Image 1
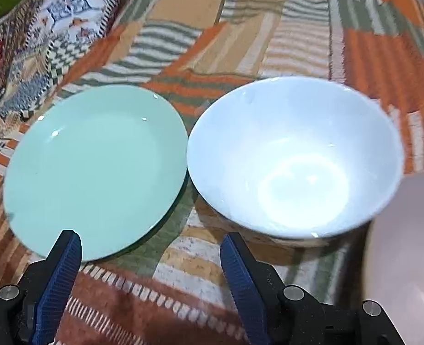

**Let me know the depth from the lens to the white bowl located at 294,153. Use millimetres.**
The depth is 221 mm.

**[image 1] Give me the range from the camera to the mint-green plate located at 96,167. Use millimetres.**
241 mm, roughly.

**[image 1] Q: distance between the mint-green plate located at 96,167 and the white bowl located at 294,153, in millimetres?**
I get 172 mm.

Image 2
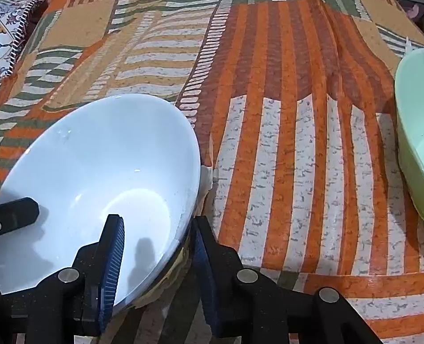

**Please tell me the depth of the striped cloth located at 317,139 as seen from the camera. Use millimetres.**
The camera is 157 mm from the striped cloth located at 317,139.

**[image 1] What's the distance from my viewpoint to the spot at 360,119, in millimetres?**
That's 185 mm.

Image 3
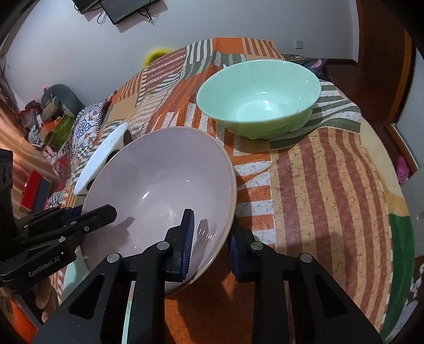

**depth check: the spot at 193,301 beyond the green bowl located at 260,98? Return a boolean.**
false

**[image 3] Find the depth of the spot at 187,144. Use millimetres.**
Maybe 161 mm.

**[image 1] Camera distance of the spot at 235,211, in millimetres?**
It's about 156 mm away.

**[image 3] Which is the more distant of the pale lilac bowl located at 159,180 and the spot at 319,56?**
Looks like the spot at 319,56.

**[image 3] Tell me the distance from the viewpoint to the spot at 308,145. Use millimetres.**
Looks like 144 mm.

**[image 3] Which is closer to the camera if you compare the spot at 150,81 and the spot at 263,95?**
Going with the spot at 263,95.

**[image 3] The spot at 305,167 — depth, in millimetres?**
Roughly 139 mm from the viewpoint.

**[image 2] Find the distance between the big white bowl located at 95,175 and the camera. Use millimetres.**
167 mm from the camera.

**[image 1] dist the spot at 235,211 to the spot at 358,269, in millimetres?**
I get 91 mm.

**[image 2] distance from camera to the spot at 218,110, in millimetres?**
That's 183 mm.

